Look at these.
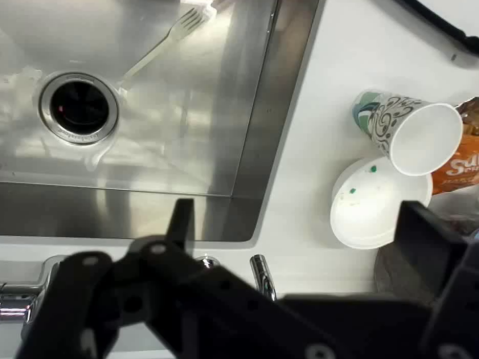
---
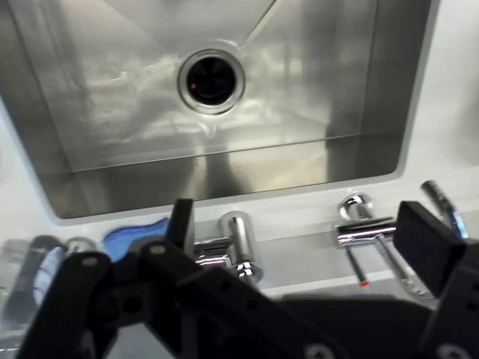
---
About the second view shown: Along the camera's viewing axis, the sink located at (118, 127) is 67.6 centimetres out.
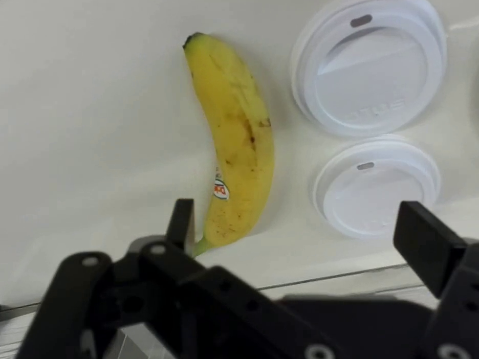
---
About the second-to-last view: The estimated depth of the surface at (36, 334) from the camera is 7.9 centimetres.
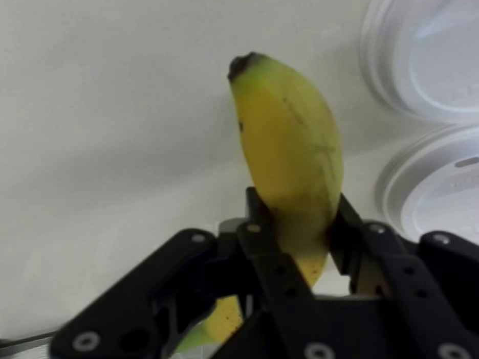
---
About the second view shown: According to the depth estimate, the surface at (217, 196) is 62.5 centimetres from the camera.
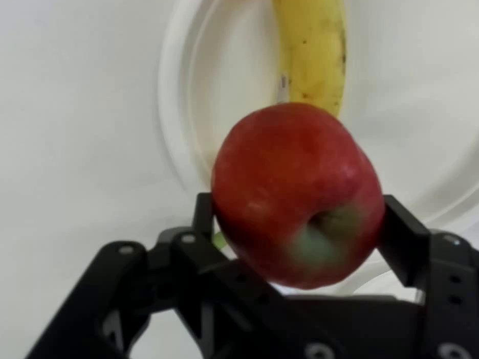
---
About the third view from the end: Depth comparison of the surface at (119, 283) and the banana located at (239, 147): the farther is the banana located at (239, 147).
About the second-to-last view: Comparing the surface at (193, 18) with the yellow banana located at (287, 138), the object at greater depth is the surface at (193, 18).
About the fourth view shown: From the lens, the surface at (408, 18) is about 14.6 centimetres away.
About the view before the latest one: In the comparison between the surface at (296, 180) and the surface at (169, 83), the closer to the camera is the surface at (296, 180).
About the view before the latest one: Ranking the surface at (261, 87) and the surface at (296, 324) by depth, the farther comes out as the surface at (261, 87).
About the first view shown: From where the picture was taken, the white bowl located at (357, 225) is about 61.3 centimetres away.
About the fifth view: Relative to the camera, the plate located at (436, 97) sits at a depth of 22.2 centimetres.
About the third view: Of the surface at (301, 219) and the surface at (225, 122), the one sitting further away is the surface at (301, 219).
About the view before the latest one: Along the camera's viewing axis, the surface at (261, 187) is 14.2 centimetres out.
